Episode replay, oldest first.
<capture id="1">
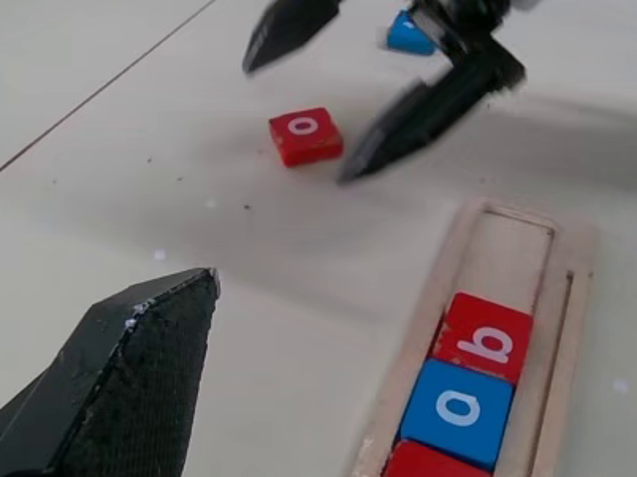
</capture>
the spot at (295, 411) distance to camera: 20.2cm
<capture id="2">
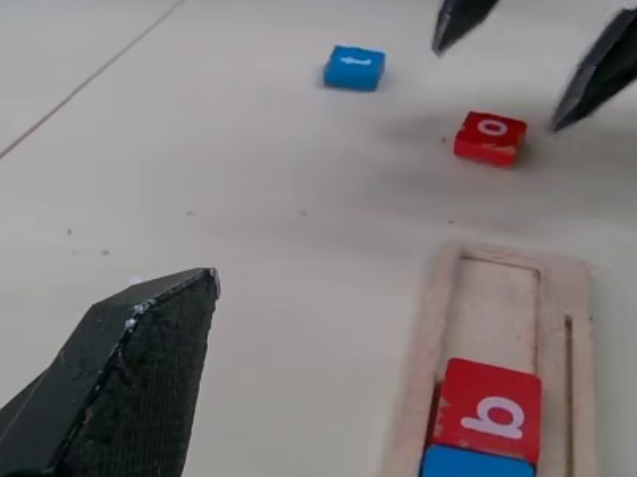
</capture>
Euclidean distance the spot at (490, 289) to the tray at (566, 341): 3.3cm
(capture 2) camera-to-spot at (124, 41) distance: 37.8cm
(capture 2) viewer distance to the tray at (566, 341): 20.9cm
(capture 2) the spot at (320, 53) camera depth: 37.6cm
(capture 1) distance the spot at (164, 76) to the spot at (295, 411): 21.2cm
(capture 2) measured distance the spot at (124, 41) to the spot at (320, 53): 11.5cm
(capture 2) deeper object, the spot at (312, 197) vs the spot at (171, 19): the spot at (171, 19)
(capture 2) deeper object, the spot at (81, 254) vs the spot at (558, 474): the spot at (81, 254)
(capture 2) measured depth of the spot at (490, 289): 22.8cm
